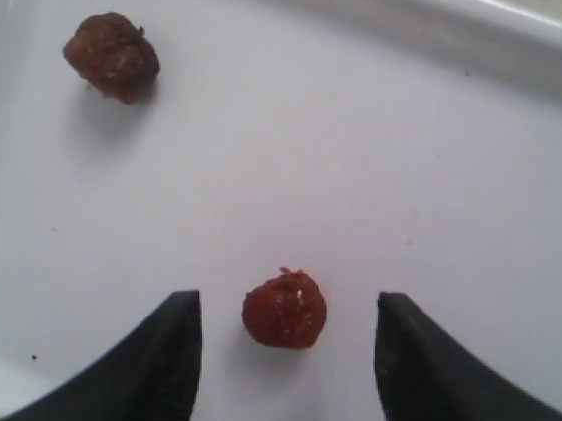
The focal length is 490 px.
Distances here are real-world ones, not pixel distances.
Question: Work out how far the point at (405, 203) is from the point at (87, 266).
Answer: About 4.4 inches.

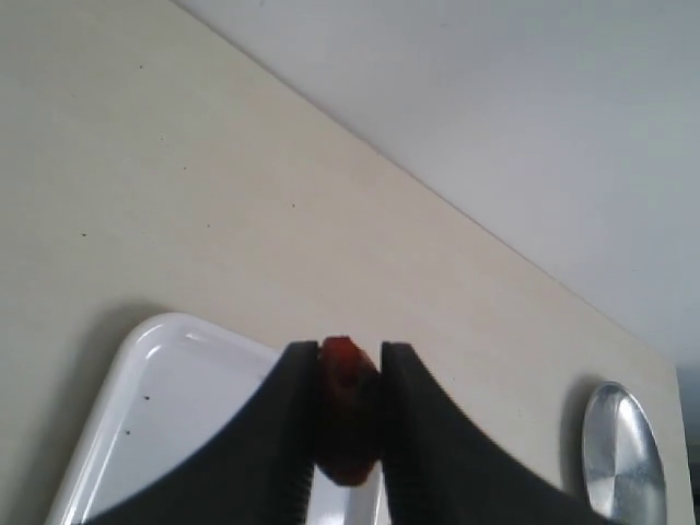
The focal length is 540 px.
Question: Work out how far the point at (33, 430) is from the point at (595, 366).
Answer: About 23.8 inches.

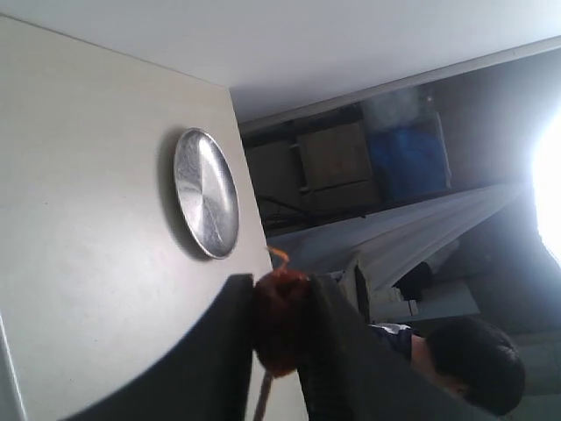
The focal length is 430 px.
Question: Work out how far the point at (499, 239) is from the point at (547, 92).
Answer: About 45.8 inches.

